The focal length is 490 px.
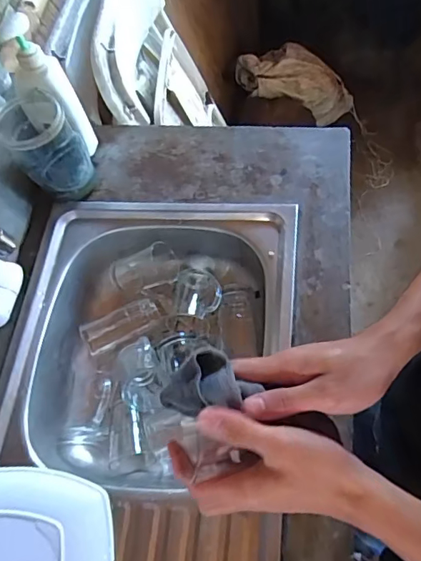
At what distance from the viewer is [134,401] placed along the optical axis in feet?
2.428

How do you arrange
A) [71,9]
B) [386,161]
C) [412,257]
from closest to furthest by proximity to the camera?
[71,9] < [412,257] < [386,161]

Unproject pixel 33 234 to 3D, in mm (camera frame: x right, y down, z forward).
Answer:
(-291, -79, 851)

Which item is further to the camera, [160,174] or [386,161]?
[386,161]

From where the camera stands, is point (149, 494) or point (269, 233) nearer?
point (149, 494)

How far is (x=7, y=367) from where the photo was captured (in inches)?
29.19

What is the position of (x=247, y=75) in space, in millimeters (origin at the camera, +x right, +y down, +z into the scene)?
(138, -747, 1728)

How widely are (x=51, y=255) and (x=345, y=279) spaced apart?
0.454 meters

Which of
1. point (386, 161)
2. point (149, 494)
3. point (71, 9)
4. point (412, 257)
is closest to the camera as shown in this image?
point (149, 494)

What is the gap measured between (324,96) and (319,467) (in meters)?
1.661

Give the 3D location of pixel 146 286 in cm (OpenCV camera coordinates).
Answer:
(-10.4, 0.9, 83.0)

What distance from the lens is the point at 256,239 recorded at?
0.743 m

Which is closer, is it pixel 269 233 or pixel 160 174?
pixel 269 233

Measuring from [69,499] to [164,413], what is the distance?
0.172m

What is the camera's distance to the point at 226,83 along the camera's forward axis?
5.916ft

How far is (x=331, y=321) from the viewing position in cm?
66.3

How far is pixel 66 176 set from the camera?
0.783 m

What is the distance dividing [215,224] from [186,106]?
471 millimetres

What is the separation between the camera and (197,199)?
795mm

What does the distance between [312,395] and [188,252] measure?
0.508 metres

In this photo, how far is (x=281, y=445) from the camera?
34.7 cm

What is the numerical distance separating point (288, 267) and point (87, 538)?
427mm

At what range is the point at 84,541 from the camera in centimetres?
60.2
